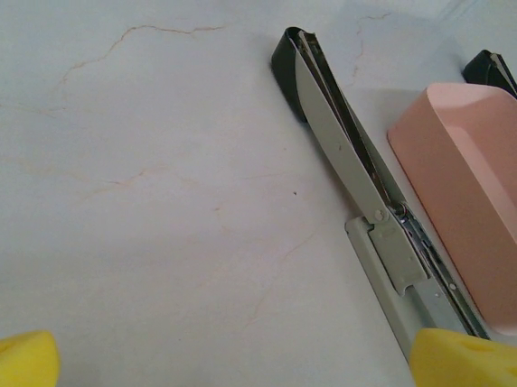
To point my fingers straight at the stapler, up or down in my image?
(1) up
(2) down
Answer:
(1) up
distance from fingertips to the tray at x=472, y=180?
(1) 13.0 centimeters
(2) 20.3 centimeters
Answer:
(2) 20.3 centimeters
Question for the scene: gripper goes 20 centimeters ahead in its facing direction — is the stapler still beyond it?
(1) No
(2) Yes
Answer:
(1) No
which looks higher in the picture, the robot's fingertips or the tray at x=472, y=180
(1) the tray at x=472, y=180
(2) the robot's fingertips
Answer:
(1) the tray at x=472, y=180
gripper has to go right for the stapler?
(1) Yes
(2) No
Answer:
(1) Yes
